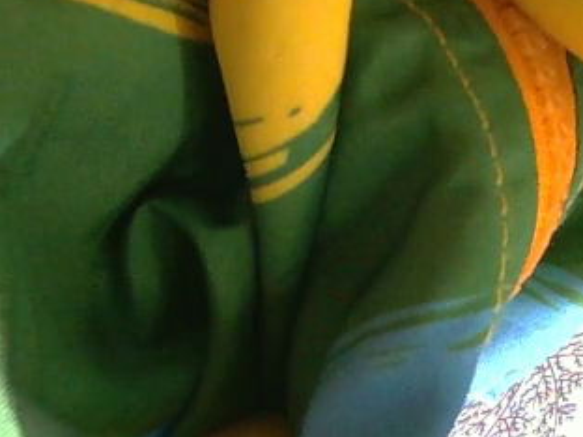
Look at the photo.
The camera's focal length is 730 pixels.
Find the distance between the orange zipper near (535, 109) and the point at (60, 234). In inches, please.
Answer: ~2 inches
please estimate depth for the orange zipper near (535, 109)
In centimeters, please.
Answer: ~7 centimeters
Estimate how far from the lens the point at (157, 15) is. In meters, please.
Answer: ~0.06 meters
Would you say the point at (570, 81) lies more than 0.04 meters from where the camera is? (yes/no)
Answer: yes
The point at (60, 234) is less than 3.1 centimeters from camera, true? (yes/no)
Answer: no
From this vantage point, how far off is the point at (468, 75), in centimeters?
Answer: ~7 centimeters
